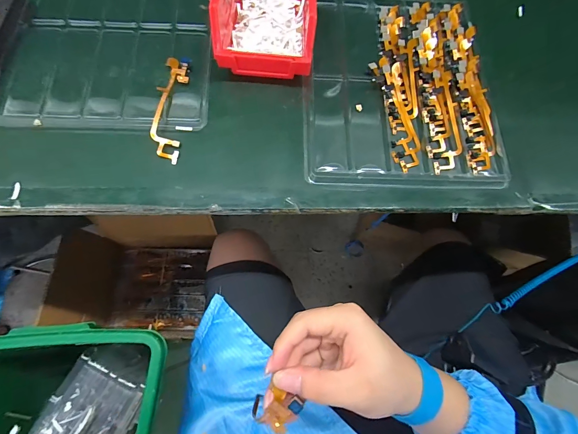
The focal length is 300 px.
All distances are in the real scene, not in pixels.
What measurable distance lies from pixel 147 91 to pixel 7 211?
181 mm

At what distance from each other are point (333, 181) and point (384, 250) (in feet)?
2.20

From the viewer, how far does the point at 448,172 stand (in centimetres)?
32.5

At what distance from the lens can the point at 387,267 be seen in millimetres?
933

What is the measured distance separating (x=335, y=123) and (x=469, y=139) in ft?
0.51

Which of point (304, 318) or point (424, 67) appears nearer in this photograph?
point (304, 318)

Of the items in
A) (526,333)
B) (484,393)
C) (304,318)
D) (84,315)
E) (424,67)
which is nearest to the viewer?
(304,318)

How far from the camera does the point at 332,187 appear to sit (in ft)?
1.02

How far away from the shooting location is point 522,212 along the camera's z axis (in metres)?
0.32

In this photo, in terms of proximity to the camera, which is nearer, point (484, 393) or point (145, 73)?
point (484, 393)

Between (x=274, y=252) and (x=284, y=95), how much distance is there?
27.83 inches

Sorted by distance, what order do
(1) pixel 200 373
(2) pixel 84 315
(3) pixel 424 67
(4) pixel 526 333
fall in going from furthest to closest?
(2) pixel 84 315 > (4) pixel 526 333 > (1) pixel 200 373 > (3) pixel 424 67

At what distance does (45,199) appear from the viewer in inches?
11.67

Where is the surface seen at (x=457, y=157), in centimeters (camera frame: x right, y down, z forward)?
(18.6, -6.6, 32.3)

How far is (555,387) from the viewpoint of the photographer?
1081mm

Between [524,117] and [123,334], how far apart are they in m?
0.70

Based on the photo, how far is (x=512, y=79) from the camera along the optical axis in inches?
19.75

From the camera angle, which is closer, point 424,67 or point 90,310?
point 424,67

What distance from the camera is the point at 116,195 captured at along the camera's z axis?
0.30 metres

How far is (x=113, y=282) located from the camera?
31.73 inches

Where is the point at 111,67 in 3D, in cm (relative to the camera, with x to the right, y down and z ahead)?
(-20.2, -17.1, 33.8)

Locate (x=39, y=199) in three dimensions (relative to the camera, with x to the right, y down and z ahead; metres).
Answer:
(-0.244, -0.018, 0.297)

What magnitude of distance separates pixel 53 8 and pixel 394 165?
457 mm
